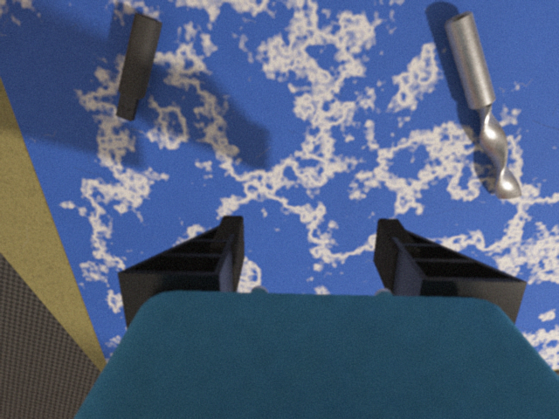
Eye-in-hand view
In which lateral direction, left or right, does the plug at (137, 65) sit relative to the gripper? left
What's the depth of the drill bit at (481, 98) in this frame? approximately 0.179 meters
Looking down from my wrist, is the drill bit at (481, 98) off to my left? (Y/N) N
